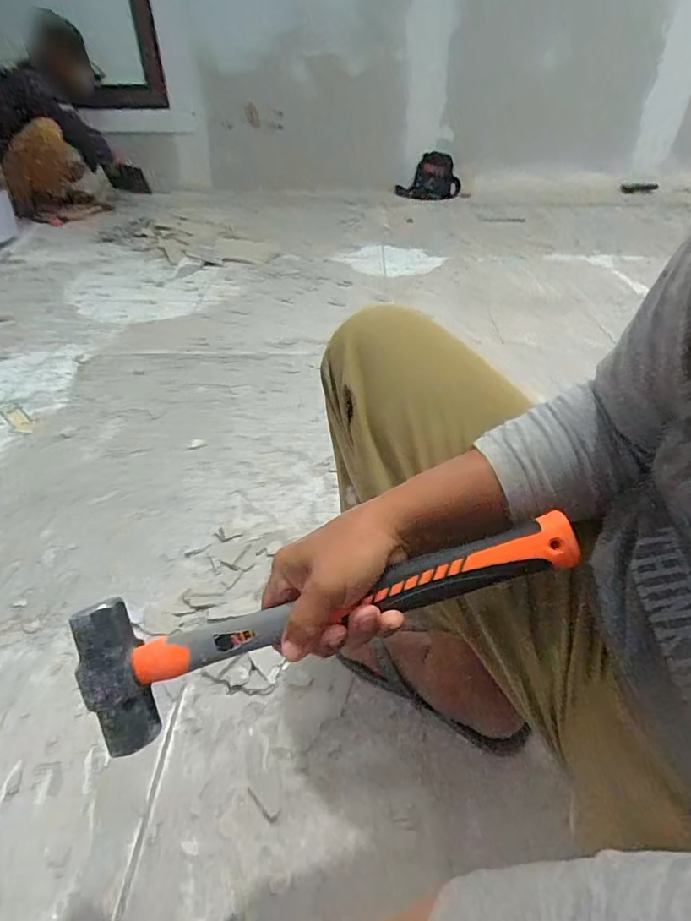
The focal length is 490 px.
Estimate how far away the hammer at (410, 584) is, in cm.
35.6
